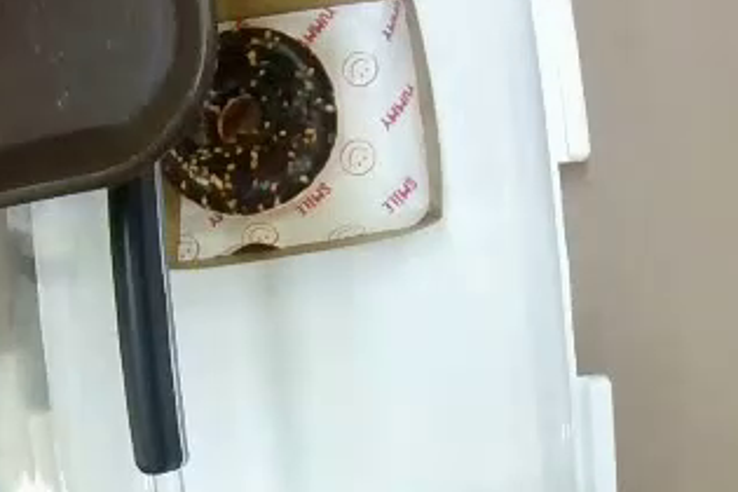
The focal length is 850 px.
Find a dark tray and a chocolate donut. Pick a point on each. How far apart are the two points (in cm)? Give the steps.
Dark tray: pixel (64, 12), depth ~ 21.1 cm
Chocolate donut: pixel (263, 141), depth ~ 39.3 cm
Offset in the image plane ~ 3.7 cm
Depth offset = 39.3 - 21.1 = 18.2 cm
Distance = sqrt(offset in the image plane**2 + depth offset**2) = sqrt(3.7**2 + 18.2**2) = 18.6 cm
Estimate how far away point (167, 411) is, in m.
0.236
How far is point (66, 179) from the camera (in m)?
0.206
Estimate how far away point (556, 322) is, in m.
0.393
